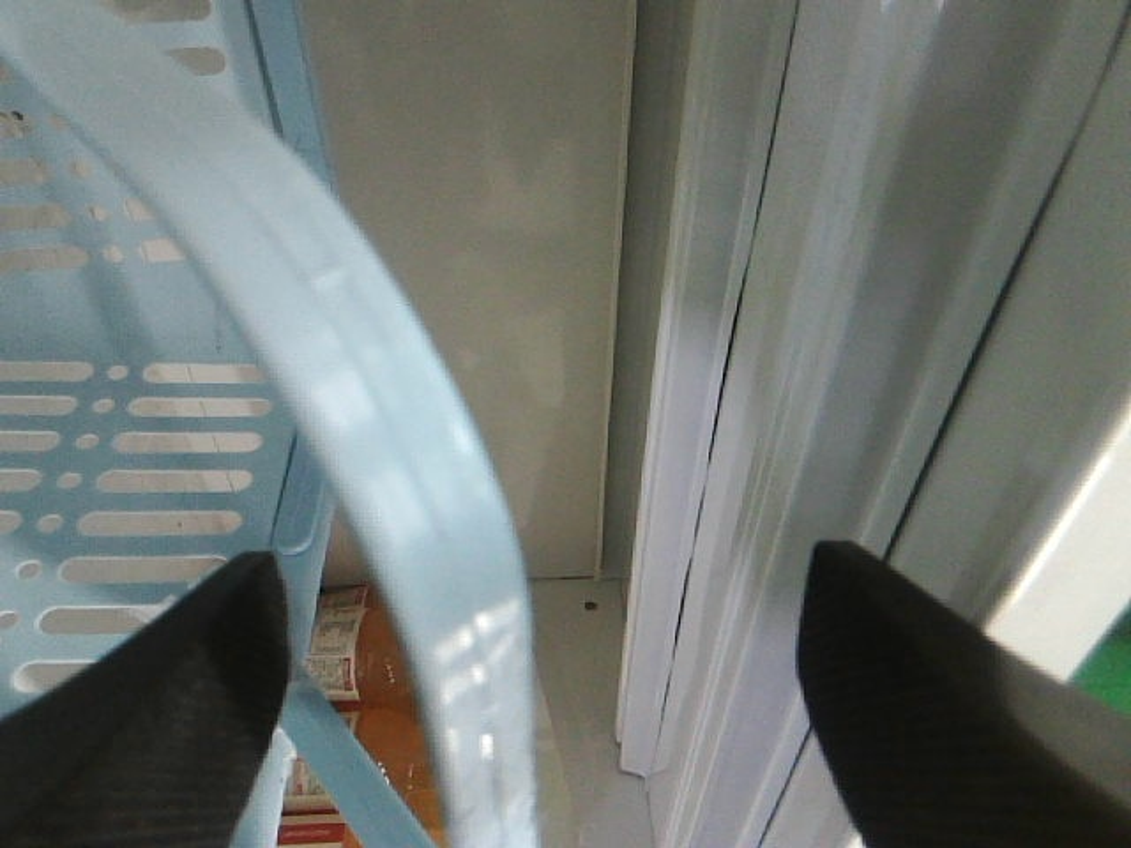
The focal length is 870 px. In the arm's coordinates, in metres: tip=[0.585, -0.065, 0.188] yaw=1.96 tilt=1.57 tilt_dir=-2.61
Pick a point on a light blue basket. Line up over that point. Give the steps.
Light blue basket: at (214, 352)
Spot straight below the gripper: (542, 607)
Offset right in the image ≈ 0.007 m (measured in the arm's xy plane; from this camera angle, the point appears left of the landing spot)
Offset up in the image ≈ 0.220 m
Image right, in the arm's axes = (cos(yaw), sin(yaw)) = (cos(1.96), sin(1.96)) = (-0.379, 0.925)
Image up, in the arm's axes = (-sin(yaw), cos(yaw)) = (-0.925, -0.379)
Move = offset right × image right + offset up × image up = 0.007 × (-0.379, 0.925) + 0.220 × (-0.925, -0.379) = (-0.206, -0.077) m
Target = tip + move = (0.585, -0.065) + (-0.206, -0.077) = (0.379, -0.142) m
Distance to move = √((-0.206)² + (-0.077)²) = 0.220 m
Lined up to begin with (within 0.02 m)? 0.220 ≥ 0.02, so no
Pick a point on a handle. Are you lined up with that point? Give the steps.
Handle: at (347, 354)
Spot straight below the gripper: (542, 607)
Offset right in the image ≈ -0.042 m
Offset up in the image ≈ -0.035 m (measured in the arm's xy plane; from this camera angle, the point appears above the landing spot)
Image right, in the arm's axes = (cos(yaw), sin(yaw)) = (cos(1.96), sin(1.96)) = (-0.379, 0.925)
Image up, in the arm's axes = (-sin(yaw), cos(yaw)) = (-0.925, -0.379)
Move = offset right × image right + offset up × image up = -0.042 × (-0.379, 0.925) + (-0.035) × (-0.925, -0.379) = (0.048, -0.026) m
Target = tip + move = (0.585, -0.065) + (0.048, -0.026) = (0.633, -0.091) m
Distance to move = √(0.048² + (-0.026)²) = 0.055 m
Lined up (within 0.02 m)? 0.055 ≥ 0.02, so no
